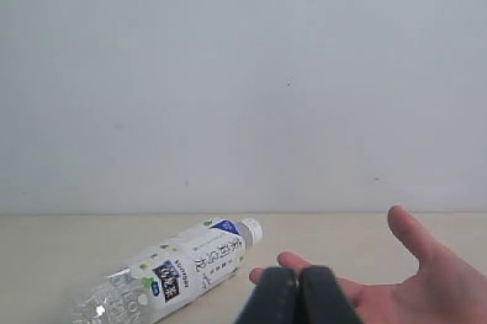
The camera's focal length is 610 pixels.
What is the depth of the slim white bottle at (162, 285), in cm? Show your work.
Physical size ≈ 6.0 cm
Edges: (145, 250), (175, 310)
Size in pixels = sqrt((175 - 145)^2 + (310 - 250)^2) = 67 px
Distance = focal length * physical size / size in pixels = 610 * 6.0 / 67 = 54.6 cm
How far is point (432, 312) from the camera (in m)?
0.365
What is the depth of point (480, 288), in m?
0.356
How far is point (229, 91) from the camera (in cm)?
72.5
